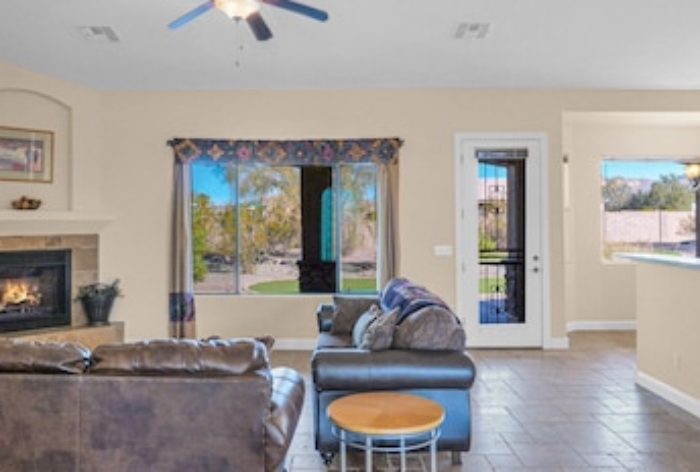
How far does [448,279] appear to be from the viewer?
253 inches

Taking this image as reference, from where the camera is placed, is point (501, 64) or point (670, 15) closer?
point (670, 15)

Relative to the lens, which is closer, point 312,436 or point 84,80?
point 312,436

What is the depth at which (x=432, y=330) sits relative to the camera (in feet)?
10.6

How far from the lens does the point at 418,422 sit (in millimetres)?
2559

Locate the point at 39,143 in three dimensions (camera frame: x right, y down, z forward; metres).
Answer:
(-3.45, -1.03, 5.89)

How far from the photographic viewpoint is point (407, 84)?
6244 mm

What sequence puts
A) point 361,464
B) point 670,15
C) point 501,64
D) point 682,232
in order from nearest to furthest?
point 361,464 < point 670,15 < point 501,64 < point 682,232

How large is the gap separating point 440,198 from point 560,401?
2.67 m

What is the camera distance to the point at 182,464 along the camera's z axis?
2.28 metres

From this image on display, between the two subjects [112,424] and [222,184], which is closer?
[112,424]

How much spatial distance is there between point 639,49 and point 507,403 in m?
3.68

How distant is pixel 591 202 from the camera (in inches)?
296

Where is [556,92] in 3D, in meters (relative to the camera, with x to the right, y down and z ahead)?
(2.36, -1.66, 6.36)

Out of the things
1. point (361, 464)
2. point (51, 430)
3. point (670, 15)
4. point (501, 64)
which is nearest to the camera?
point (51, 430)

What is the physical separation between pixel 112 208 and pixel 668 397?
584 cm

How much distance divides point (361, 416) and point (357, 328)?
1475 mm

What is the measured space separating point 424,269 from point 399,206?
79cm

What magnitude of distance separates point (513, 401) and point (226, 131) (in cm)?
419

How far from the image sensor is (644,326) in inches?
192

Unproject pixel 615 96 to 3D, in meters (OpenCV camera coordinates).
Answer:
(3.04, -1.62, 6.40)

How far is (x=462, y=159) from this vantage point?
639cm

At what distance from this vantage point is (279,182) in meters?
6.49
